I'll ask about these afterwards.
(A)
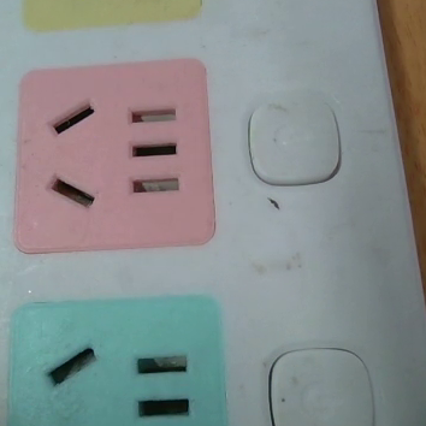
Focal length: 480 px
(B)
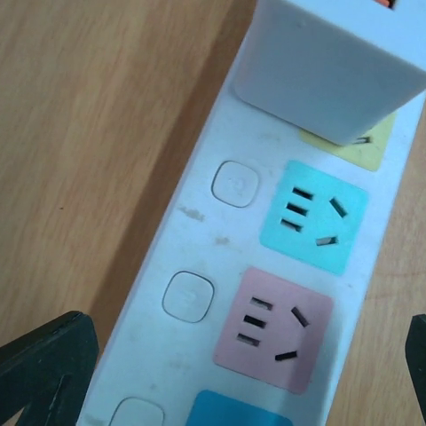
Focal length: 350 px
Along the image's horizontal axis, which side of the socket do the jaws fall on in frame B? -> left
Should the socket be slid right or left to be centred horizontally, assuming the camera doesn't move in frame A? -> right
